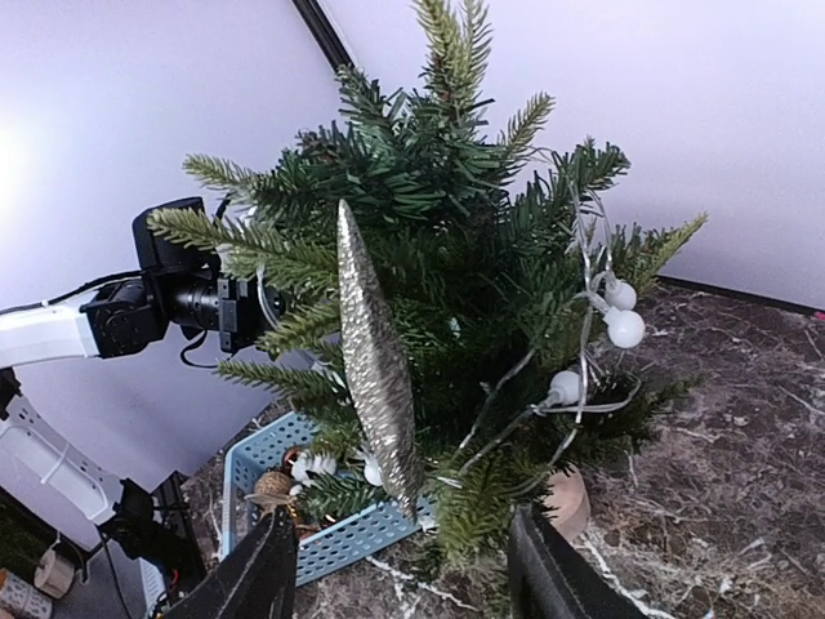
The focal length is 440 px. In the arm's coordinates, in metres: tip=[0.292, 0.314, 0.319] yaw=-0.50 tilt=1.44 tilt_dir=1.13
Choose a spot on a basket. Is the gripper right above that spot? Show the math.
Basket: at (374, 529)
Going straight down, the gripper lands: below the image
Offset right in the image ≈ -0.160 m
Offset up in the image ≈ 0.166 m
Image right, in the arm's axes = (cos(yaw), sin(yaw)) = (cos(-0.50), sin(-0.50)) = (0.878, -0.479)
Image up, in the arm's axes = (-sin(yaw), cos(yaw)) = (0.479, 0.878)
Move = offset right × image right + offset up × image up = -0.160 × (0.878, -0.479) + 0.166 × (0.479, 0.878) = (-0.061, 0.222) m
Goal = tip + move = (0.292, 0.314) + (-0.061, 0.222) = (0.231, 0.536) m
Distance to move = √((-0.061)² + 0.222²) = 0.230 m
Lined up (within 0.02 m)? 0.230 ≥ 0.02, so no
